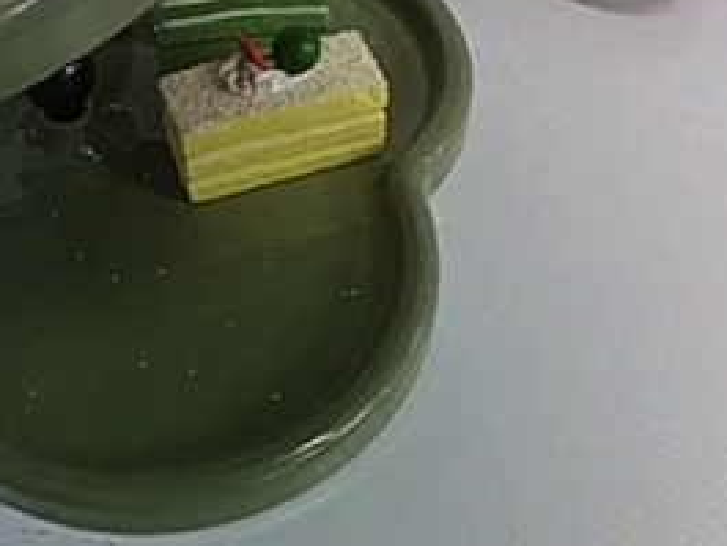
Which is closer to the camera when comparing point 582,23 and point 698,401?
point 698,401

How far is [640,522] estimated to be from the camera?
0.797ft

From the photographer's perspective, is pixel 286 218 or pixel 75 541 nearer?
pixel 75 541

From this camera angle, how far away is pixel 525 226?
298 millimetres

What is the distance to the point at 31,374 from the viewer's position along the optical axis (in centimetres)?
24.6

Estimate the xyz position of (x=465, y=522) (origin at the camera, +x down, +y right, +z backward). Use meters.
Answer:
(0.064, 0.028, -0.238)

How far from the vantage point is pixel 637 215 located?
1.005 feet

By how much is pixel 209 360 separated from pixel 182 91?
0.081 m

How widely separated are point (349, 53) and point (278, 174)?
0.145 feet

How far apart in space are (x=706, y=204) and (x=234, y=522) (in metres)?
0.195

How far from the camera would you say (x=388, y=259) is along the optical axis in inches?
10.82

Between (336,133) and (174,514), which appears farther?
(336,133)

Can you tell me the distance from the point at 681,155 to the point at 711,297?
6.1 centimetres

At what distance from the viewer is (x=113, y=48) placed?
1.060 feet

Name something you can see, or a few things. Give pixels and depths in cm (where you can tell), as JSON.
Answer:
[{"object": "yellow cake", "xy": [278, 116], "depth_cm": 27.2}, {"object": "green cake", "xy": [245, 4]}]

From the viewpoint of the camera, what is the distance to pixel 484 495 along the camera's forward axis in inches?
9.56

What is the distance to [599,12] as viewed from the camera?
14.49 inches

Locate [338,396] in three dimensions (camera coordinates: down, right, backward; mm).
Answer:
(32, -6, -244)
